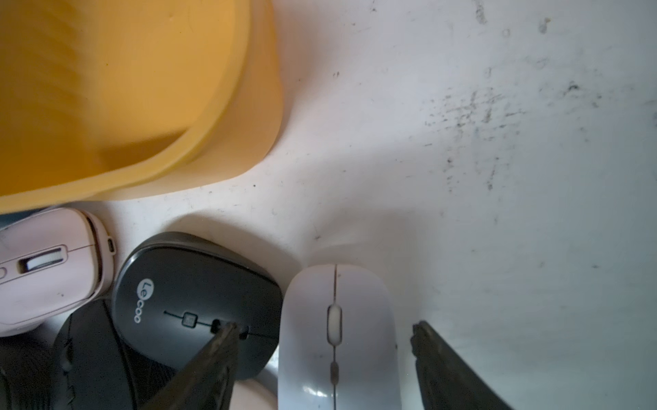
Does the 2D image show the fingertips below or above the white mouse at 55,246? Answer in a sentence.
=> In the 2D image, the fingertips are below the white mouse at 55,246.
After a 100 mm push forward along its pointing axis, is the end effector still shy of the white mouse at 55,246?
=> No.
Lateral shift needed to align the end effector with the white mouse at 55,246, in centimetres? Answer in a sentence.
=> The left/right gap between the gripper fingers and the white mouse at 55,246 measures 15.4 cm left.
